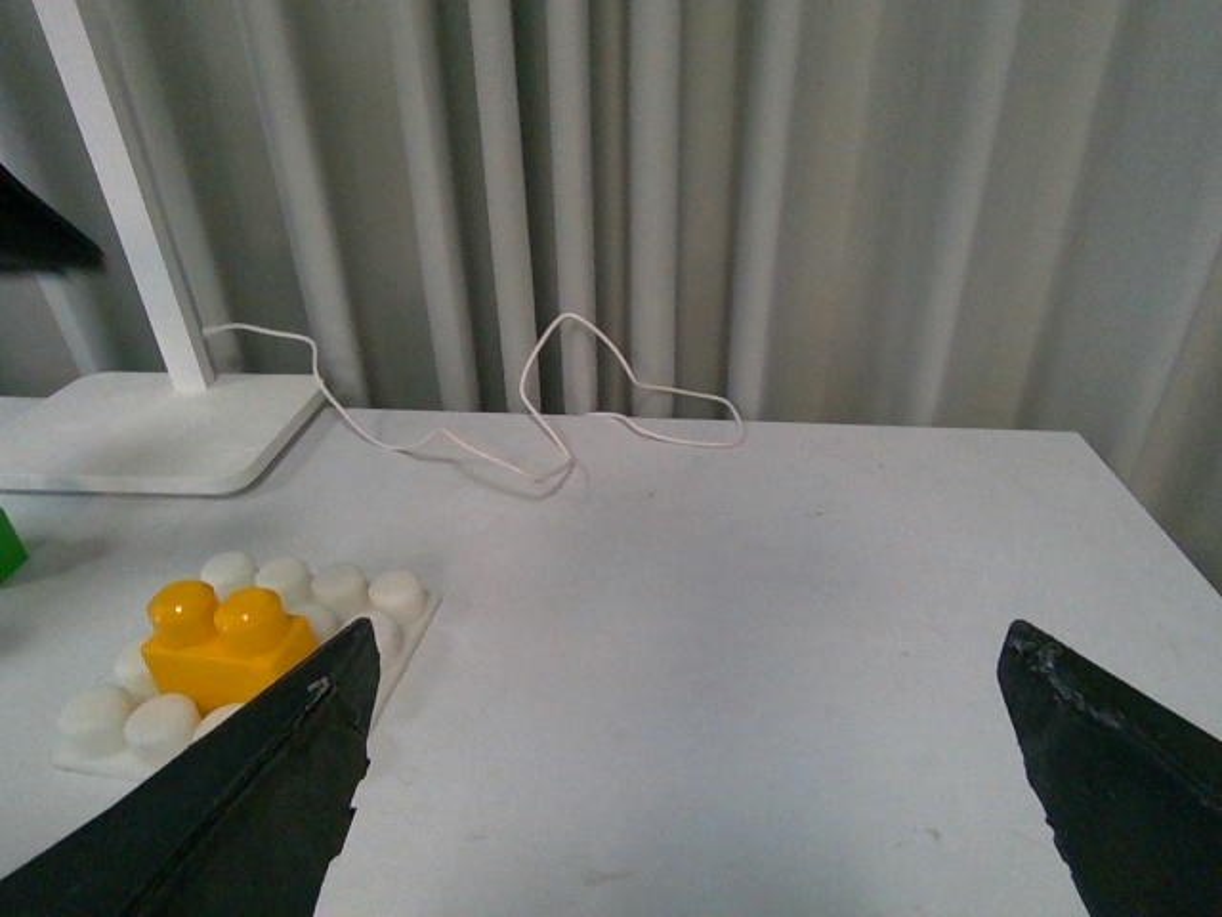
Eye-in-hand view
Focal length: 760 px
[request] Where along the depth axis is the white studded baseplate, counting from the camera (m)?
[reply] 0.306 m
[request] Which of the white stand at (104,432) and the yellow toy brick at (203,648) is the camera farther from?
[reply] The white stand
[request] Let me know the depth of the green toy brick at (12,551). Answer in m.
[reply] 0.434 m
